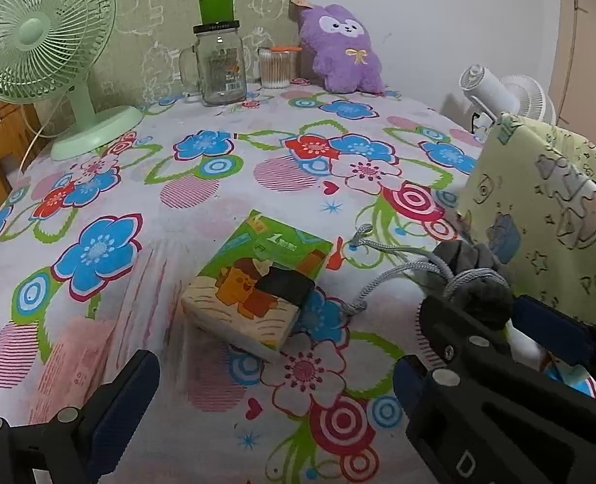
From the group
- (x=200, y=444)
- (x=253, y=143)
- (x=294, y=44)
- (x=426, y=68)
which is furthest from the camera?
(x=426, y=68)

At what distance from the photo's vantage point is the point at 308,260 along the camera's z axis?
0.154 meters

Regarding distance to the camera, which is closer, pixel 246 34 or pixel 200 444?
pixel 200 444

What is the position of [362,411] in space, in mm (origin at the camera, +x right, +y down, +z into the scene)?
(31, 76, 118)

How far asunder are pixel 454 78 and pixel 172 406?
952 millimetres

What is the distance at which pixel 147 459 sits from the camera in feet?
0.309

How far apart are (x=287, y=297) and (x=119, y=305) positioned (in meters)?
0.106

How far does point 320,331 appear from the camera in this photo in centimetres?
14.9

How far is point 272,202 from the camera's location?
229 mm

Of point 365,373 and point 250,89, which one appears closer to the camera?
point 365,373

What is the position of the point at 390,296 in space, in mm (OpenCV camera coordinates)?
(54, 31, 166)

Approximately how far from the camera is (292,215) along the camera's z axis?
0.217 m

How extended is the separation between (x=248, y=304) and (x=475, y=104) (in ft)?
2.559

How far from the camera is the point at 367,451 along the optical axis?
103mm

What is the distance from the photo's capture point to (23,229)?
0.217m

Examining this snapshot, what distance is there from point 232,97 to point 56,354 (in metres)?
0.420

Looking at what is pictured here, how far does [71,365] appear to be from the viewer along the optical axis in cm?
11.5
